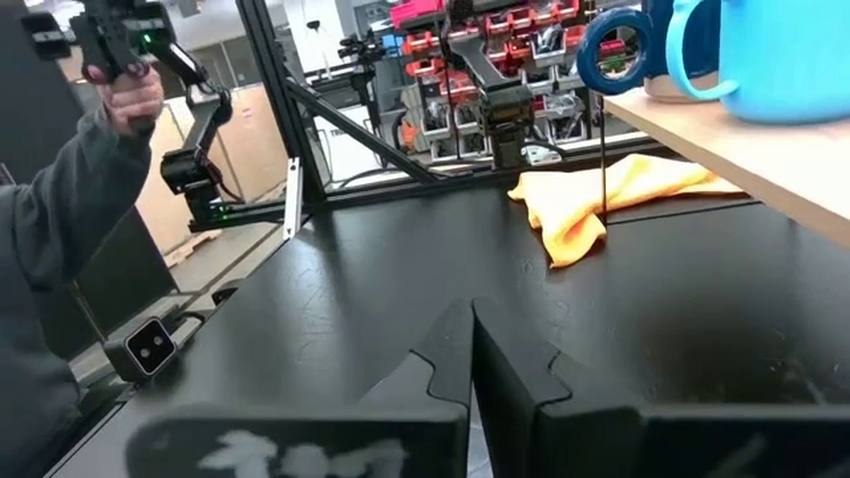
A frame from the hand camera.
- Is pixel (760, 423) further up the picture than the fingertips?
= no
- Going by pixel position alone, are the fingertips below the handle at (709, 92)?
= yes
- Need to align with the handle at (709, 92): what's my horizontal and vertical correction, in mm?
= right 160; up 49
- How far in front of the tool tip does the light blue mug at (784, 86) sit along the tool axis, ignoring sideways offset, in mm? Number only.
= 159
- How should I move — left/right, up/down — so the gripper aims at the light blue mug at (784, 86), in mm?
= right 190; up 52
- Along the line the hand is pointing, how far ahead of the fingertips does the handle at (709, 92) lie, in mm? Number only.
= 177
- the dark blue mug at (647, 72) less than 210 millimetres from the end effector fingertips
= no
